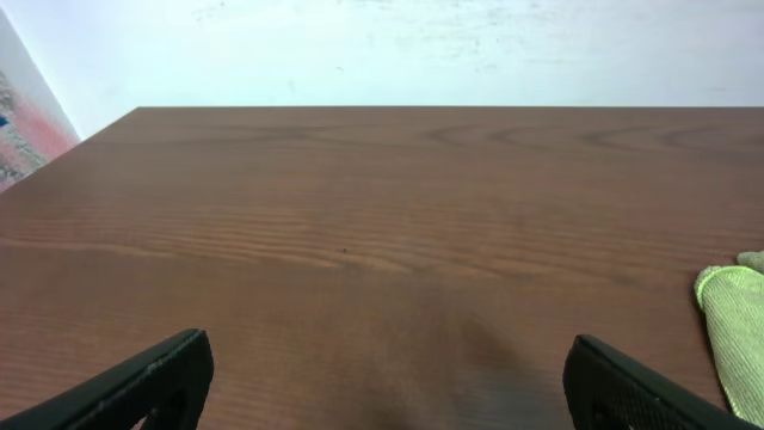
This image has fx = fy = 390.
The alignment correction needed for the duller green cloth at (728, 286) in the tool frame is 25 cm to the right and 9 cm down.
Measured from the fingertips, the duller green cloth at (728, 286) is 30 cm away.
